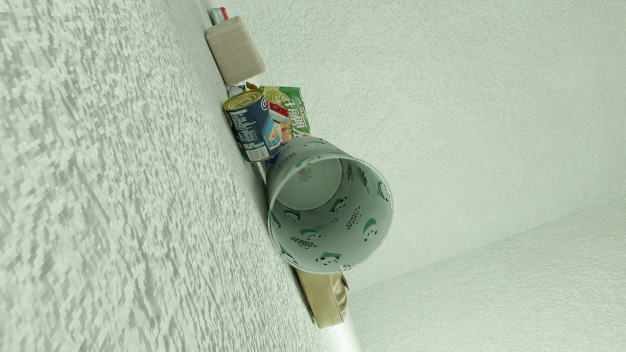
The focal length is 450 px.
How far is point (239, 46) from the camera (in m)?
0.890
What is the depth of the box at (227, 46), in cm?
119.5
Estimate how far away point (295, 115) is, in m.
1.097
